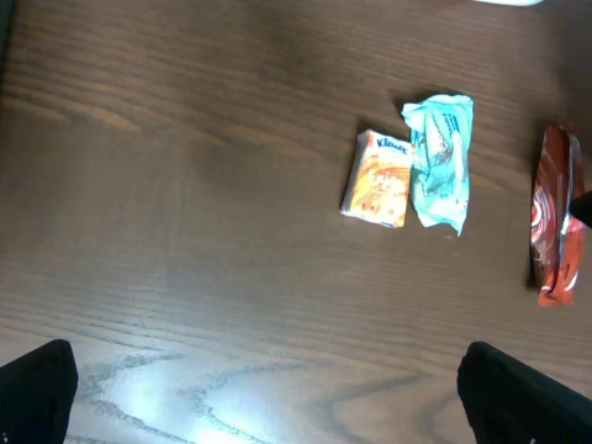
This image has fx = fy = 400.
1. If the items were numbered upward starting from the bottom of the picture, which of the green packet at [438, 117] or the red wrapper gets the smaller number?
The red wrapper.
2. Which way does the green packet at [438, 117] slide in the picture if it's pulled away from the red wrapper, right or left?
Left.
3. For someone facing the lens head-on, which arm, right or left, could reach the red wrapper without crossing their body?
Left.
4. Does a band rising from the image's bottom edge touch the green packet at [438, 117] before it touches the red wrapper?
No.
